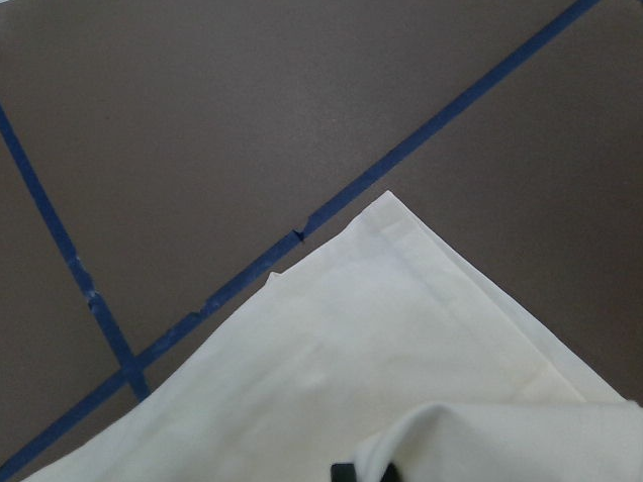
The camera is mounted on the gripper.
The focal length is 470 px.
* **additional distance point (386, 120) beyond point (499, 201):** 0.040 m.
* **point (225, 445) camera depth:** 0.238 m.
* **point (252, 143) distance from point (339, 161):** 0.065 m.
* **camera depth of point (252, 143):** 0.322 m.
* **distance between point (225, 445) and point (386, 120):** 0.214 m.
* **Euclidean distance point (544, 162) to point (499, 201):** 0.036 m.
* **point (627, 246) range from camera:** 0.239 m.
